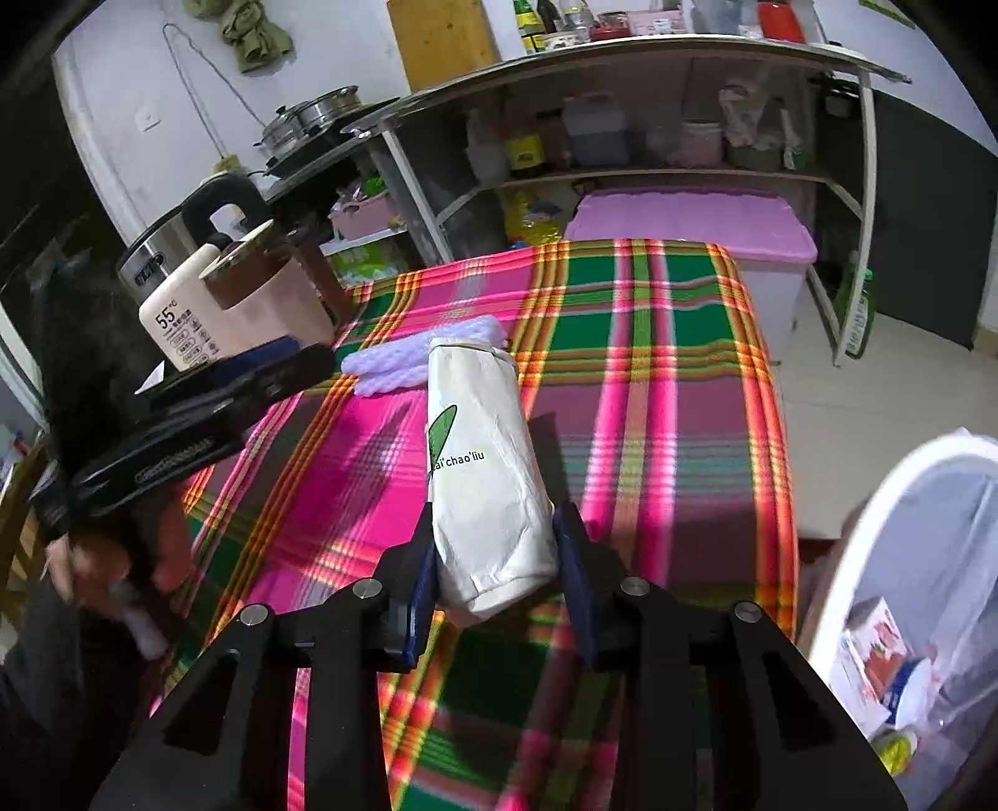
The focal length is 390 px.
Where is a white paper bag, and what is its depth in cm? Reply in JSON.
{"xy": [493, 533], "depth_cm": 10.2}
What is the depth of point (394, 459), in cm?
21.3
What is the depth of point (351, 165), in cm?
83.9
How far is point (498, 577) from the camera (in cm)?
9.8
